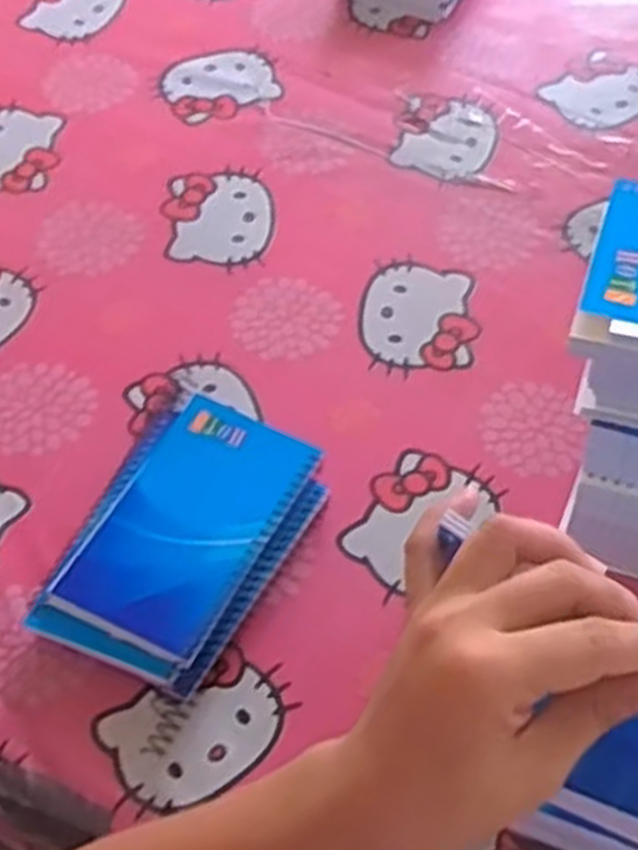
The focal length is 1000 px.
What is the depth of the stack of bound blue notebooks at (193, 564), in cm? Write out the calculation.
Opposite edges: (262, 422), (103, 661)
Real size ≈ 15.0 cm
Size in pixels = √((262 − 103)² + (661 − 422)²) = 287 px
Distance from the camera = focal length × real size / size in pixels = 1000 × 15.0 / 287 = 52.3 cm
